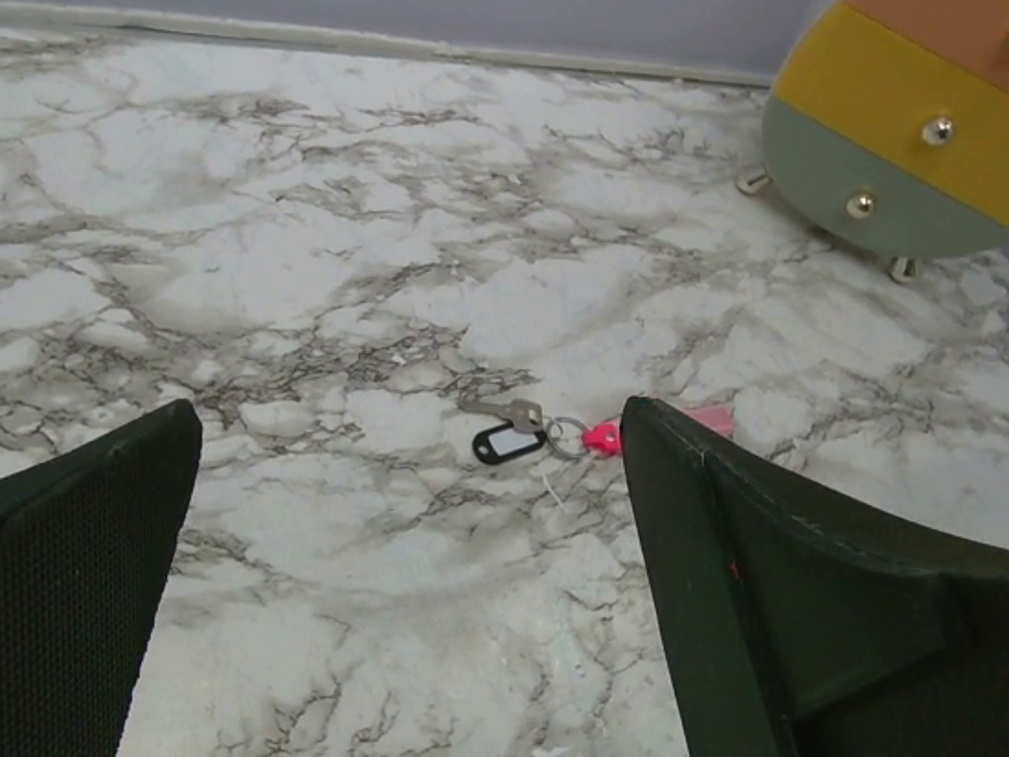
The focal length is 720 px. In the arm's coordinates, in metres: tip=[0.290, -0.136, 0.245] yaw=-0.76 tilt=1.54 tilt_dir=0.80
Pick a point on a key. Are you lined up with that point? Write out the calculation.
Key: at (522, 412)
Where the gripper would land if lowered straight down: (294, 672)
Offset right in the image ≈ 0.120 m
Offset up in the image ≈ 0.153 m
Image right, in the arm's axes = (cos(yaw), sin(yaw)) = (cos(-0.76), sin(-0.76)) = (0.725, -0.689)
Image up, in the arm's axes = (-sin(yaw), cos(yaw)) = (0.689, 0.725)
Move = offset right × image right + offset up × image up = 0.120 × (0.725, -0.689) + 0.153 × (0.689, 0.725) = (0.192, 0.028) m
New position = tip + move = (0.290, -0.136) + (0.192, 0.028) = (0.482, -0.108) m
Distance to move = √(0.192² + 0.028²) = 0.194 m
Lined up (within 0.02 m)? 0.194 ≥ 0.02, so no
